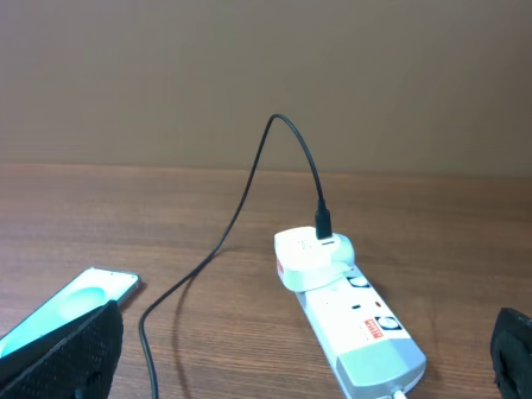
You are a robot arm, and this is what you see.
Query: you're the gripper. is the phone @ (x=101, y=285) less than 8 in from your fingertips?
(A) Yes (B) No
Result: B
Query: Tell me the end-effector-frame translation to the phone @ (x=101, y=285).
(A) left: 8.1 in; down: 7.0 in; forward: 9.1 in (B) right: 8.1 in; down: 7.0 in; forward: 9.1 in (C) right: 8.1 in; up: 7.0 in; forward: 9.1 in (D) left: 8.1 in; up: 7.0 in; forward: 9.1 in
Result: A
